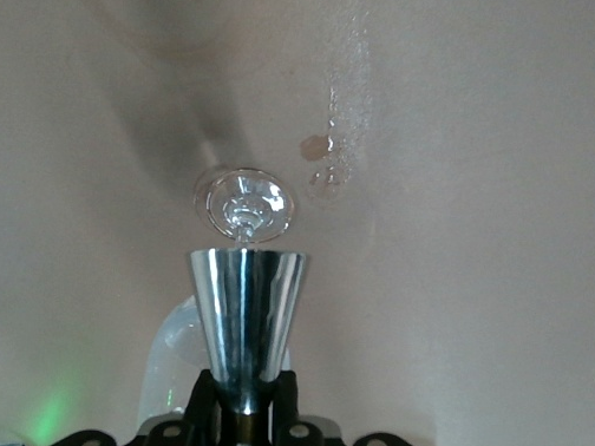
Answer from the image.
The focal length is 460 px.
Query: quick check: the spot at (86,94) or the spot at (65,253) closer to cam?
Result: The spot at (86,94)
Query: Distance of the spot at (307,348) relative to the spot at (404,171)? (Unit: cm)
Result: 22.8 cm
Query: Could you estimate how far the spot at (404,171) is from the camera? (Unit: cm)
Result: 32.9 cm
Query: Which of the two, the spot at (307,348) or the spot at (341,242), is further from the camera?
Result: The spot at (307,348)
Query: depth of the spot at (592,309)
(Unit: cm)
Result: 41.1 cm
